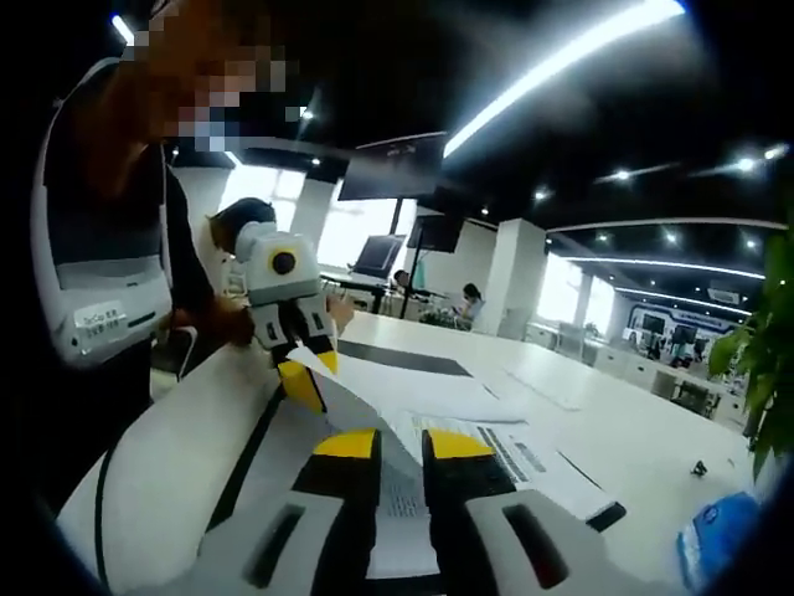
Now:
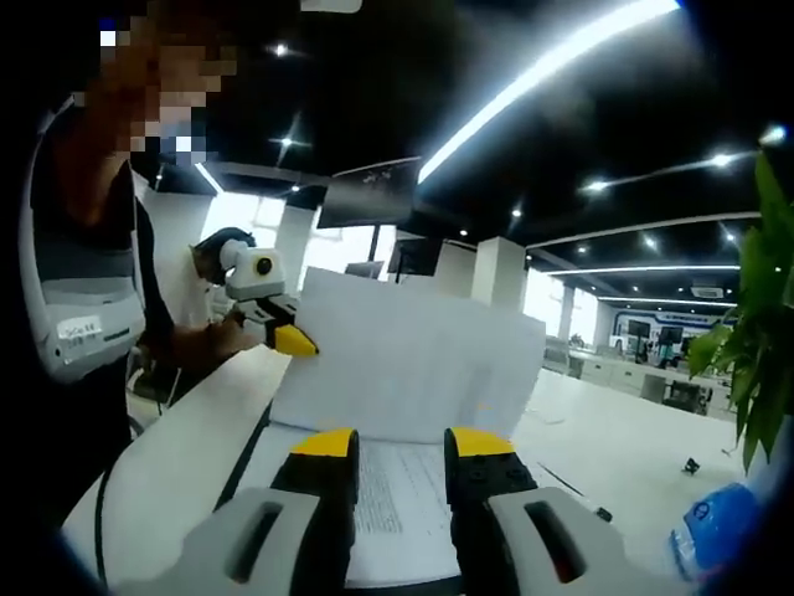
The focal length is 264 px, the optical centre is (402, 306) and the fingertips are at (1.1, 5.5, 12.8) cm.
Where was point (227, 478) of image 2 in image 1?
[237, 460]
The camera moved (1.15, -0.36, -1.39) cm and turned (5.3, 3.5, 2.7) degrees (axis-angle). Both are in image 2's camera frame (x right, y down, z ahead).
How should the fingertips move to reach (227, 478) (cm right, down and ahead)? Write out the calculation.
Match in image 1: (237, 460)
Lens distortion: too large to triangulate
Depth by eye: about 13.8 cm
Right of the camera: about -13.7 cm
Down from the camera: about 13.4 cm
Offset = (right, down, depth) - fingertips = (-13.7, 13.4, 13.8) - (1.1, 5.5, 12.8) = (-14.8, 7.9, 1.0) cm
Is that point where the fingertips would close? no
